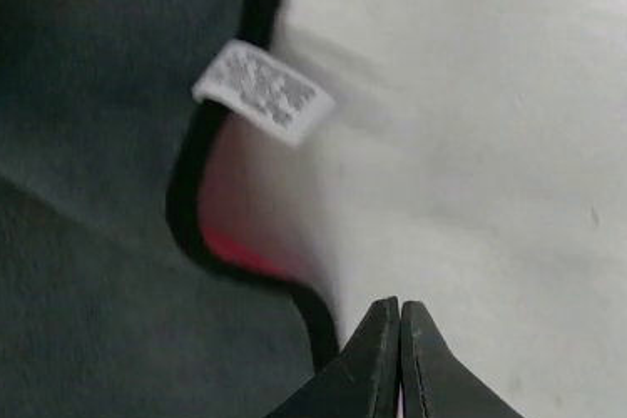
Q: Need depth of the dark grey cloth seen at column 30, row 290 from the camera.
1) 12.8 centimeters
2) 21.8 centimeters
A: 2)
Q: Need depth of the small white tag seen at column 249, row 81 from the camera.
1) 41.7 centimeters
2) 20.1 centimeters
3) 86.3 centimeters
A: 2)
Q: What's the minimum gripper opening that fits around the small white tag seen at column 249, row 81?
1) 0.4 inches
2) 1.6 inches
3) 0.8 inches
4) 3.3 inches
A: 3)
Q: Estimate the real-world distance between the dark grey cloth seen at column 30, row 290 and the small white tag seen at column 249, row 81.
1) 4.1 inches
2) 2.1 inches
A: 1)
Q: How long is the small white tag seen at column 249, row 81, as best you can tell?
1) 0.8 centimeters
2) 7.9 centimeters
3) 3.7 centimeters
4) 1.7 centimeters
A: 3)
